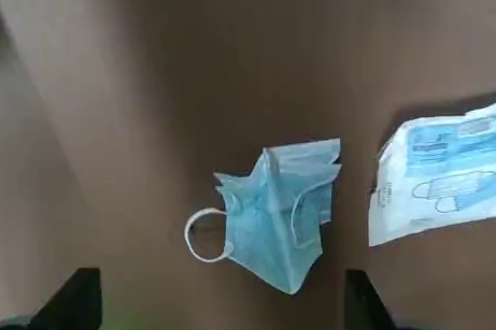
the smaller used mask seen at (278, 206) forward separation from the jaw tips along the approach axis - 183 millimeters
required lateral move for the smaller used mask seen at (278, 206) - right
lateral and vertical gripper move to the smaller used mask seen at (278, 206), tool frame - right: 30 millimeters / down: 27 millimeters
